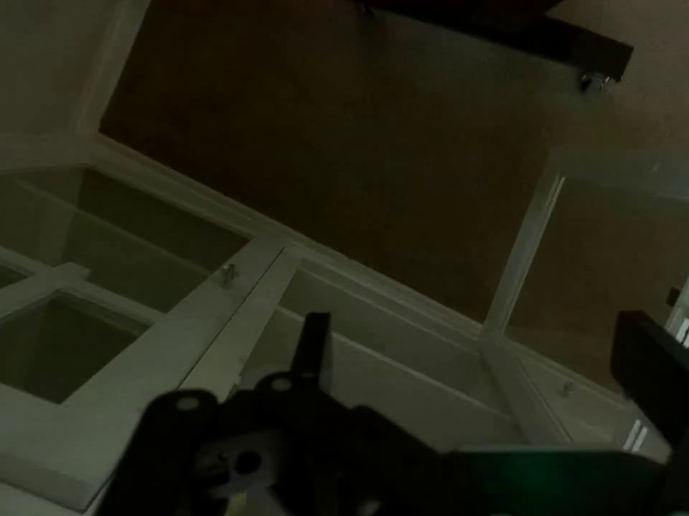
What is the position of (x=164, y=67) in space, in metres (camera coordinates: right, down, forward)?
(-0.410, -0.438, 1.237)

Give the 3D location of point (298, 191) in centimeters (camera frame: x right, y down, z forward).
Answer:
(-10.8, -16.0, 127.8)

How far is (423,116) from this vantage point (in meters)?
1.22

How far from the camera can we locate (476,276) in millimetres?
1292

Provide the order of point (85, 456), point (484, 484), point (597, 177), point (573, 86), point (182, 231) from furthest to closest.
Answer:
point (573, 86), point (182, 231), point (597, 177), point (85, 456), point (484, 484)

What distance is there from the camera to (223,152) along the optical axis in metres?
1.27

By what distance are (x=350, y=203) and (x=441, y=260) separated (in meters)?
0.26

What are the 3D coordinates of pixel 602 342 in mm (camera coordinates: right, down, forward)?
(633, 209, 1254)

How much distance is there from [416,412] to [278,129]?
28.79 inches

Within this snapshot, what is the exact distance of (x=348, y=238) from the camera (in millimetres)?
1296

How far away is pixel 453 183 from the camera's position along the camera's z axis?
1247mm

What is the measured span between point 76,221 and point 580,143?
105.4cm

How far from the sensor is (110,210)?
37.53 inches

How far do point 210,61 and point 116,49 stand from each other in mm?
197

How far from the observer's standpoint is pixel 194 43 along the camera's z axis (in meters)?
1.22

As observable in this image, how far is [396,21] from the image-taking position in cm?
118.2

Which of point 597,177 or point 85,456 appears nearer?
point 85,456

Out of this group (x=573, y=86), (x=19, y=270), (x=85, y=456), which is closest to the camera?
(x=85, y=456)

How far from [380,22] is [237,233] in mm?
573

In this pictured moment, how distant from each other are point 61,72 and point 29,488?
96.0 centimetres

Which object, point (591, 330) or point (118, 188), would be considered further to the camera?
point (591, 330)

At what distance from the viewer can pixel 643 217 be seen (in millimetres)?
1171

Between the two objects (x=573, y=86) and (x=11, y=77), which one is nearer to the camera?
(x=11, y=77)
